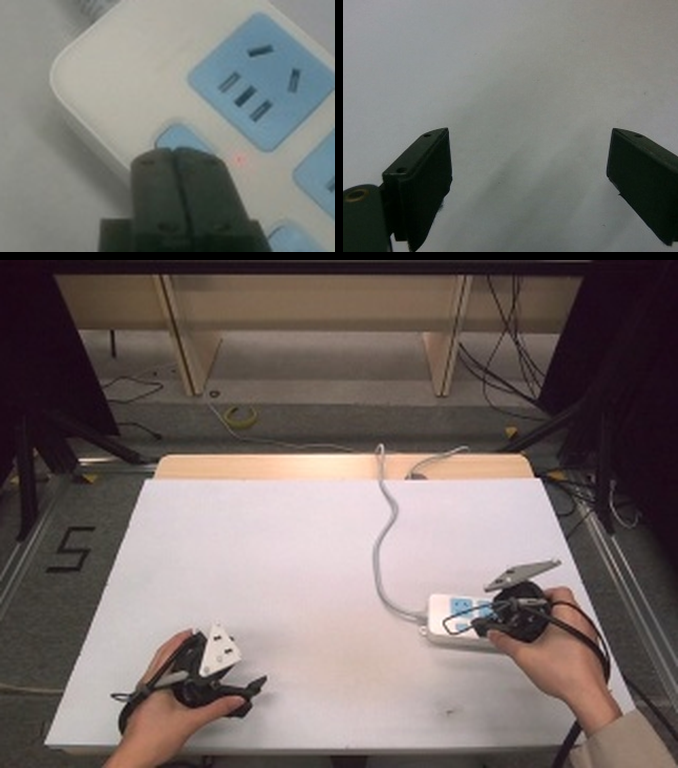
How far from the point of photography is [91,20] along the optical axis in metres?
0.178

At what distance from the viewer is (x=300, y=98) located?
158 millimetres

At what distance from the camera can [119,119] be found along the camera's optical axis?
15.3 cm

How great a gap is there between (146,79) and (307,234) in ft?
0.211

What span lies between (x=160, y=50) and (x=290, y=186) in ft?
0.184

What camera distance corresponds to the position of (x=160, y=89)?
15.7 centimetres

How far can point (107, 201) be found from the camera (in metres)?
0.175

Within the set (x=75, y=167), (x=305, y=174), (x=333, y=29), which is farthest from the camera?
(x=333, y=29)

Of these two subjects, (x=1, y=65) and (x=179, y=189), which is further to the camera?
(x=1, y=65)

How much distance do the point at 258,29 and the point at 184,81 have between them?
1.15 inches

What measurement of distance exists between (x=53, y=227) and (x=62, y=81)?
5.0 centimetres

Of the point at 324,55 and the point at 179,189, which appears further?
the point at 324,55

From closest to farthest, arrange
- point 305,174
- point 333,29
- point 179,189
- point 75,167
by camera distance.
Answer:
point 179,189
point 305,174
point 75,167
point 333,29

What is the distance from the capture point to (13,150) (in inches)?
7.01

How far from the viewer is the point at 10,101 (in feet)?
0.603

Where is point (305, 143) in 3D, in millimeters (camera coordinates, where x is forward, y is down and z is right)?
(153, 5, 40)

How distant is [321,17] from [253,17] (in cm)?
4.8

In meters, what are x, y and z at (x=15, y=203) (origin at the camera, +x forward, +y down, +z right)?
(0.173, 0.027, -0.052)

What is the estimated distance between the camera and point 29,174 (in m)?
0.176

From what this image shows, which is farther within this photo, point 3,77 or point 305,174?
point 3,77

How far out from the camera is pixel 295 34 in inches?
6.51

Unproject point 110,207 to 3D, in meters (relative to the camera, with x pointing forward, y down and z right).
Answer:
(0.175, 0.028, -0.020)

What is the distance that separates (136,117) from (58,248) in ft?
0.176
